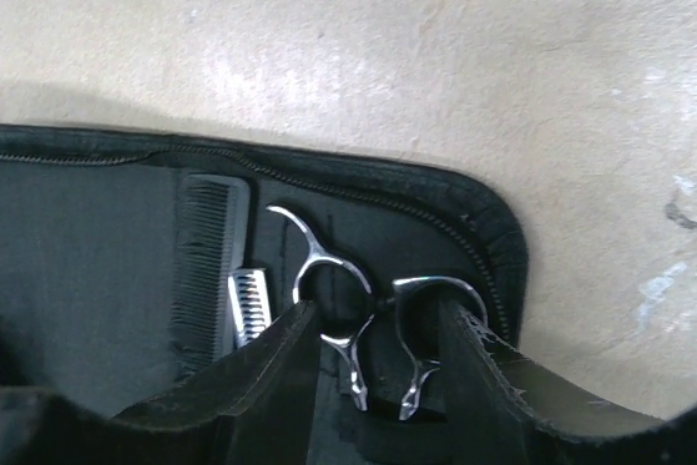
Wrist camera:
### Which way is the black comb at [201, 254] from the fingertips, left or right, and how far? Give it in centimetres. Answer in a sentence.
Laterally, the black comb at [201, 254] lies away from the gripper tips by 5.4 centimetres left.

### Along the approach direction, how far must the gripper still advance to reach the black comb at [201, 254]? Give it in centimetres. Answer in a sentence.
Along the gripper's pointing direction, the black comb at [201, 254] lies ahead of the fingertips by 2.4 centimetres.

